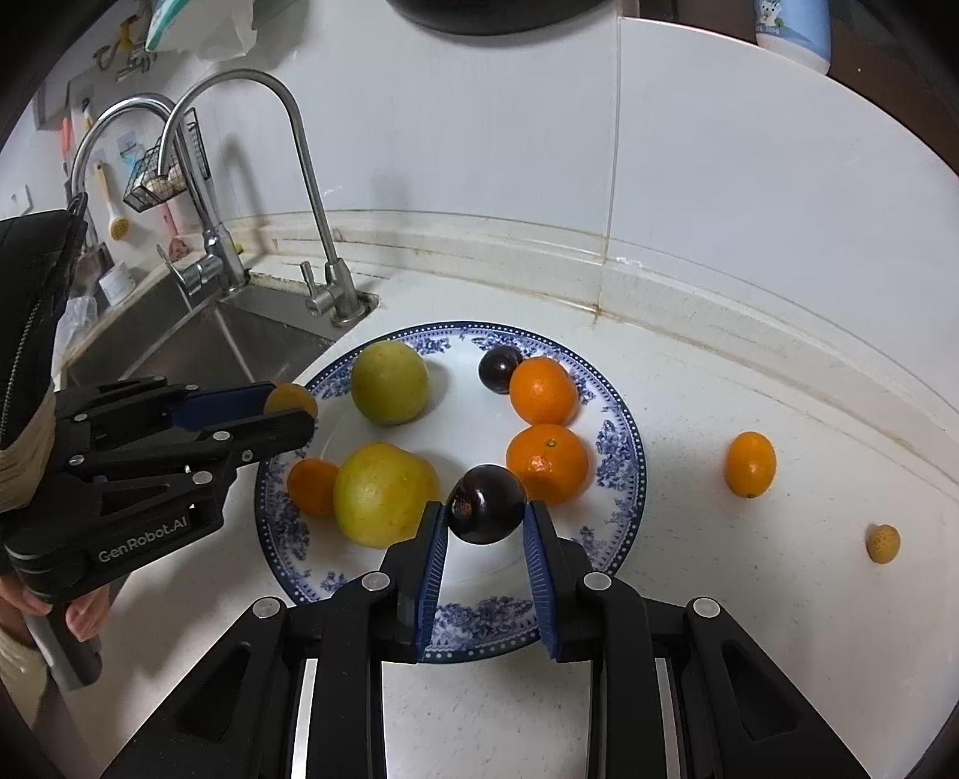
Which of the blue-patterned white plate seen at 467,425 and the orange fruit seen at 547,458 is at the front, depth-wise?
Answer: The orange fruit
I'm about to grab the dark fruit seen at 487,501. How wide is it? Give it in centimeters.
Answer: 2.7 cm
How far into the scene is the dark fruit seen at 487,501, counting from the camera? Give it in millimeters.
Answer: 111 mm
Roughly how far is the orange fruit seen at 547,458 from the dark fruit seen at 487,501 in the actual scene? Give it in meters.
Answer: 0.060 m
